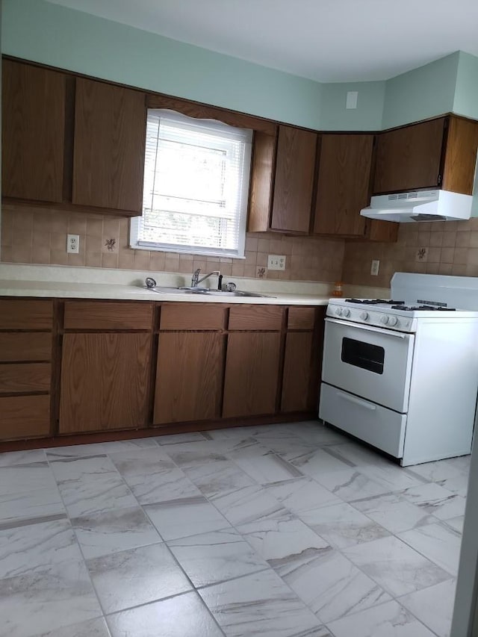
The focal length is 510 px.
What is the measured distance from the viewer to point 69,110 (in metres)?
2.85

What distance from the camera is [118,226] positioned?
129 inches

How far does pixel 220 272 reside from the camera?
367 centimetres

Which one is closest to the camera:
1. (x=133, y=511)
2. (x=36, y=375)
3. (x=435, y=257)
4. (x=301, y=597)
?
(x=301, y=597)

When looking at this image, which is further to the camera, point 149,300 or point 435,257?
point 435,257

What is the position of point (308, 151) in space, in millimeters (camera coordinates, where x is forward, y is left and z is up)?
(3613, -494, 1183)

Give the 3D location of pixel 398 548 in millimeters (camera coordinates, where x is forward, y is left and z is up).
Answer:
(2014, -629, -907)

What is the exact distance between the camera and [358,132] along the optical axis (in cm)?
359

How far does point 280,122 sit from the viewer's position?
11.5 feet

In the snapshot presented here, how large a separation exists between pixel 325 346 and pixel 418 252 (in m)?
0.95

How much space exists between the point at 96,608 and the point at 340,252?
323 centimetres

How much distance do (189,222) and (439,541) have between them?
8.07 feet

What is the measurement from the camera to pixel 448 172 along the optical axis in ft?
10.2

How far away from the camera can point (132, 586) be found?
1671 millimetres

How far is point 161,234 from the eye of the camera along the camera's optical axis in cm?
347

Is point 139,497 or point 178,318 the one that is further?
point 178,318

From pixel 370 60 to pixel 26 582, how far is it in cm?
334

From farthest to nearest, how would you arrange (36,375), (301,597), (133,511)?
(36,375) → (133,511) → (301,597)

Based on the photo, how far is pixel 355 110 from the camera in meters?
3.60

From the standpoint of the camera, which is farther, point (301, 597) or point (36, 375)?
point (36, 375)

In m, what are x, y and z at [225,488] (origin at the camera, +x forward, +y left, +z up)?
(2.42, 0.07, -0.81)

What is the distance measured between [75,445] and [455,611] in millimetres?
2245

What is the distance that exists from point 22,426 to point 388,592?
1.90 metres
